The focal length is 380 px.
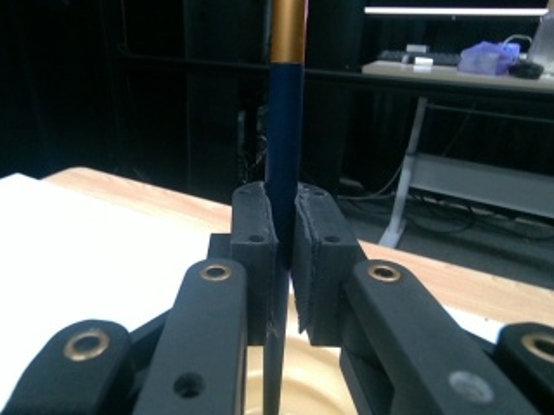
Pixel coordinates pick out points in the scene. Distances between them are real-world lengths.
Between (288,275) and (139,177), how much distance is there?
153.6 cm

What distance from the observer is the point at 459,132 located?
149.8 cm

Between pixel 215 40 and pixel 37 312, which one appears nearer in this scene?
pixel 37 312

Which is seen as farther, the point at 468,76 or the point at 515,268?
the point at 515,268

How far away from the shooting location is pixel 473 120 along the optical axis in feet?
4.835

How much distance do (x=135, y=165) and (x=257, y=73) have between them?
70.1cm

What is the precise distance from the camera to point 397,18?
1.415 meters

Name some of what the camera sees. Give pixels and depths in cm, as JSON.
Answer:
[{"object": "upright dark brush", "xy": [283, 156], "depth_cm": 9.2}]

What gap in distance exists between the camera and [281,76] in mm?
85

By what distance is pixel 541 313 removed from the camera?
0.339 m

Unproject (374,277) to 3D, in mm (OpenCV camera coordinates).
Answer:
(18, 13, 72)

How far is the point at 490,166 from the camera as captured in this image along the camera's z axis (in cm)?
147.6

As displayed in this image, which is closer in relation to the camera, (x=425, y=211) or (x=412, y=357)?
(x=412, y=357)

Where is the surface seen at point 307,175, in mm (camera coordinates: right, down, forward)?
(135, -148, 1753)

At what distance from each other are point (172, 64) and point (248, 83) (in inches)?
24.59

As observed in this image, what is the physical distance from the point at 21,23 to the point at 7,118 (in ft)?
0.970

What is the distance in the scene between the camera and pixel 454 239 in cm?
173.8

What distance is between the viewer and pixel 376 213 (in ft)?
6.200
